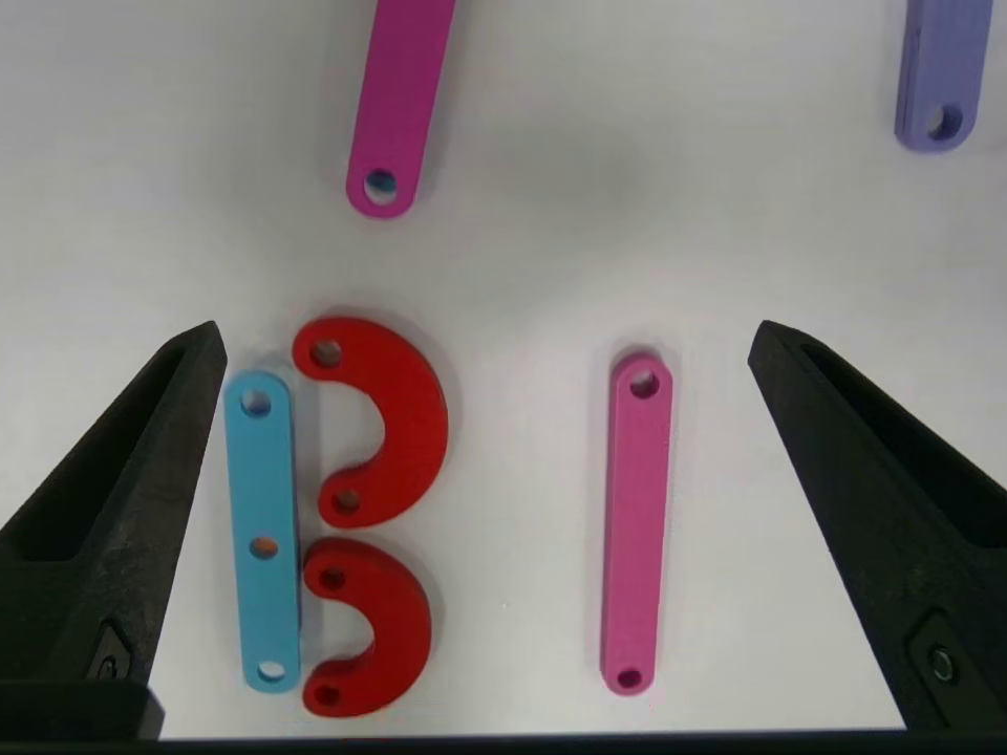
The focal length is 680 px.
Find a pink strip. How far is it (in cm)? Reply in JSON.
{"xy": [640, 524], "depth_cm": 22.3}
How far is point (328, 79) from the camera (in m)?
0.191
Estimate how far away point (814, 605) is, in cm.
24.1
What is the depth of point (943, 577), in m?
0.076
